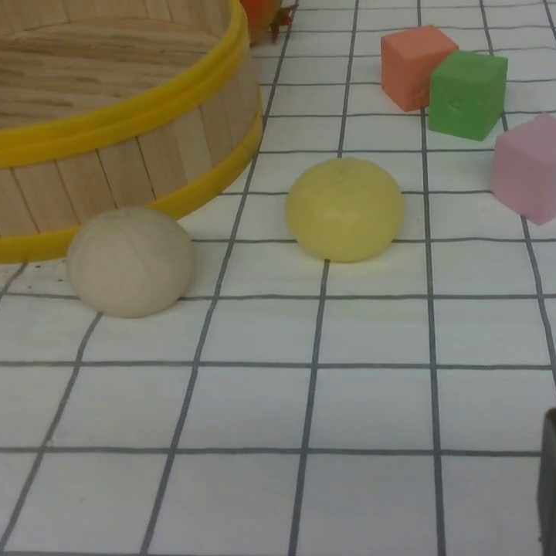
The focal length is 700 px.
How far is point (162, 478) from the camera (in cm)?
25.3
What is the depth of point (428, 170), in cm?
38.5
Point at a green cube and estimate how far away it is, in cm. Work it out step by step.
Location: (469, 76)
Endpoints: (463, 137), (471, 53)
Span in pixels = √((471 - 463)² + (137 - 53)²) = 84 px
Real span ≈ 4.7 cm
Depth = focal length · real span / span in pixels = 700 · 4.7 / 84 = 39.2 cm
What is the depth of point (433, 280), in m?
0.321
